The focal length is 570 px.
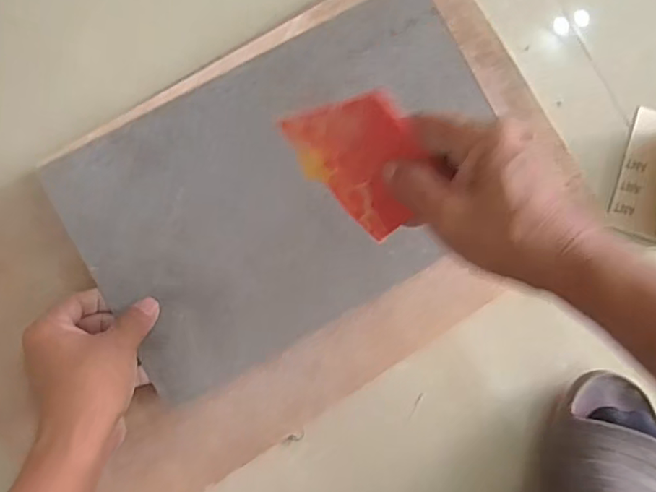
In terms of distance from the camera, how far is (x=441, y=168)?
34.4 cm

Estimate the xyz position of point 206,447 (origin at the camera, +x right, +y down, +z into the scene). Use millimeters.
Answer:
(-99, 164, 448)

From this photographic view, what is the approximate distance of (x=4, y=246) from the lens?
443 mm

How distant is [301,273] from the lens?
45.8 cm

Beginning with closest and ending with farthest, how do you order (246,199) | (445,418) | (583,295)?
1. (583,295)
2. (246,199)
3. (445,418)

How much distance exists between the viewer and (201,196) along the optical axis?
44.2 centimetres

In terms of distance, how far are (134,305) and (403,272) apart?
0.703 feet

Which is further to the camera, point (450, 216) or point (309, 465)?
point (309, 465)

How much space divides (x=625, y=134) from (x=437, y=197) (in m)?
0.31

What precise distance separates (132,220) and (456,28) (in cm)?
31.7

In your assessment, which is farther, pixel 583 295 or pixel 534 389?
pixel 534 389

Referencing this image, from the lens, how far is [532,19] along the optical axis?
549 mm

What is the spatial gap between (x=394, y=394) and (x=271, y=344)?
0.391 feet

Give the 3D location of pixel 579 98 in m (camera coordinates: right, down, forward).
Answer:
(0.223, -0.130, 0.553)

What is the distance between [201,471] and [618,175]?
447mm

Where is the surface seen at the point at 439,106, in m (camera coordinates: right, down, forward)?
(0.087, -0.110, 0.482)

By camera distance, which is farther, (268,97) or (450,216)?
(268,97)

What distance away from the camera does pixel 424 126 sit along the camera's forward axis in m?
0.34

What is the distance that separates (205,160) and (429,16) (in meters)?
0.22

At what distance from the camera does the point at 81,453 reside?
1.025ft

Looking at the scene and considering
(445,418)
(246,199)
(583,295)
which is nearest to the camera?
(583,295)

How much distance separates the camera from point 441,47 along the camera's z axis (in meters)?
0.49

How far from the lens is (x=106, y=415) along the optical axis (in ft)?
1.09
